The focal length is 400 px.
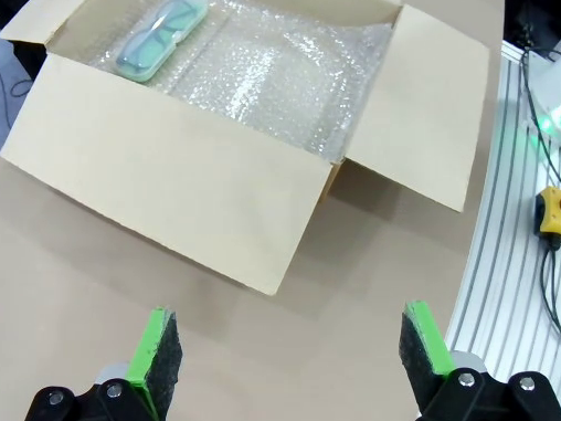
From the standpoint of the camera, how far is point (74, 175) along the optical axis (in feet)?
1.156

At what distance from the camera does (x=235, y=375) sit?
1.224ft

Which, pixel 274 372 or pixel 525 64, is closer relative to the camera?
pixel 274 372

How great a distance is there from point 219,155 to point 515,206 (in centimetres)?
55.9

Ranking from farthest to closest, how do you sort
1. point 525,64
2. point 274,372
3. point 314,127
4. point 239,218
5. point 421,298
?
point 525,64
point 314,127
point 421,298
point 274,372
point 239,218

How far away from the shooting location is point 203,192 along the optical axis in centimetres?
34.8

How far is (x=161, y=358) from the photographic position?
0.115 meters

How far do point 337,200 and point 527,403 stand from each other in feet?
1.226

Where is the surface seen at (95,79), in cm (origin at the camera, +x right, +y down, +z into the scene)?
(-19.1, -13.5, 36.7)

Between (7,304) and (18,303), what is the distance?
0.016 meters

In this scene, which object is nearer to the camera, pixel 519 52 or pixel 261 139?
pixel 261 139

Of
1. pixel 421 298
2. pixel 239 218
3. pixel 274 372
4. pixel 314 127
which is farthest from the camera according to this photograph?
pixel 314 127

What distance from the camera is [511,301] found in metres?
0.571

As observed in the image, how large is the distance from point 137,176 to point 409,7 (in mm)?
369

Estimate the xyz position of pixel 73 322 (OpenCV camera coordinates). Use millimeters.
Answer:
(-219, 118, 373)

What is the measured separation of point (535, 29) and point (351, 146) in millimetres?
2301

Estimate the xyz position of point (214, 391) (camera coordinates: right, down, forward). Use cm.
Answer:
(-6.5, 17.9, 36.5)

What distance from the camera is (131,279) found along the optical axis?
396 millimetres

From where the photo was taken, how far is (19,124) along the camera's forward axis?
36.2 cm

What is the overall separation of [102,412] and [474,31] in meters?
0.715

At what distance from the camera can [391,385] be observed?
380mm

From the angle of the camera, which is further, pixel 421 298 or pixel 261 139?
pixel 421 298

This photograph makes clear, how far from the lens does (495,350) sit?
0.540 metres
